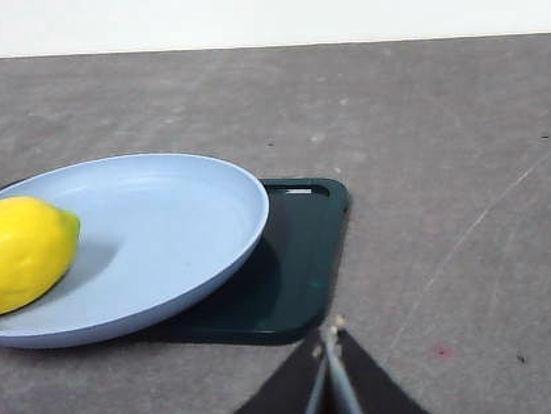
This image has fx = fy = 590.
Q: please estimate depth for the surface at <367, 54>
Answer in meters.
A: Looks like 0.692 meters.
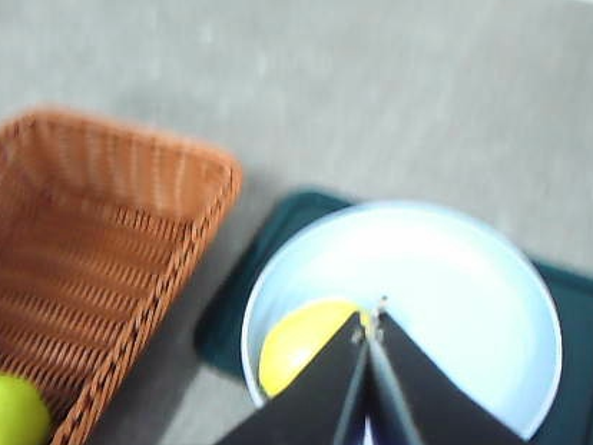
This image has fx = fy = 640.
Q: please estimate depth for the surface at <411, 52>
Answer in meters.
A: Looks like 0.630 meters.
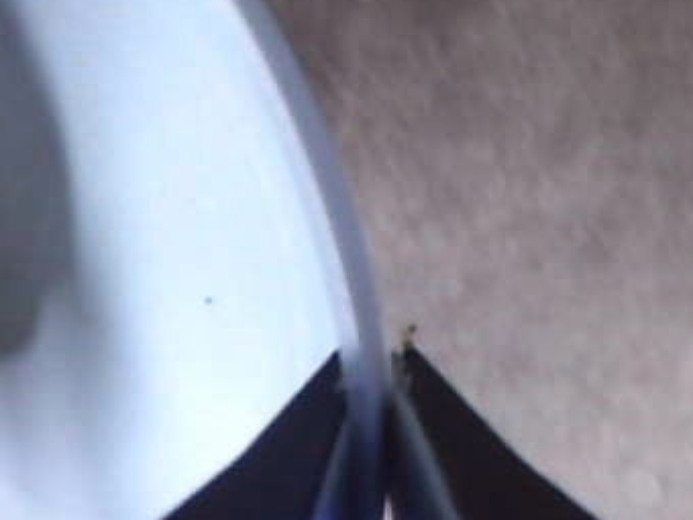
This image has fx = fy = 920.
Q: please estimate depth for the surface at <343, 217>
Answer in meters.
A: Looks like 0.119 meters.
